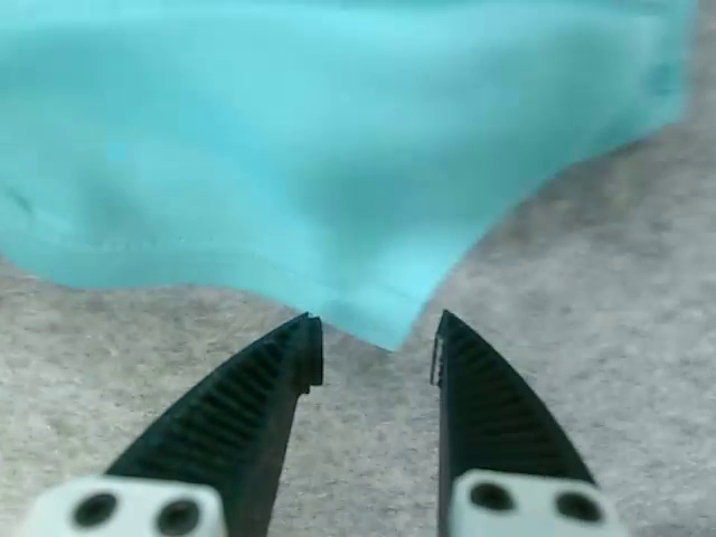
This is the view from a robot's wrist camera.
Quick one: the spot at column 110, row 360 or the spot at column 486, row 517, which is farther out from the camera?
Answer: The spot at column 110, row 360
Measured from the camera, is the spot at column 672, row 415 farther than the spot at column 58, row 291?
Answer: Yes
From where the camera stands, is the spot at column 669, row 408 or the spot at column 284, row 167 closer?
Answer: The spot at column 284, row 167
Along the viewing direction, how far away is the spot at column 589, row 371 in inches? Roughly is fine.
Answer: 6 in
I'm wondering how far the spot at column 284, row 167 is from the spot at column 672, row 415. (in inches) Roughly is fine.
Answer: 6 in
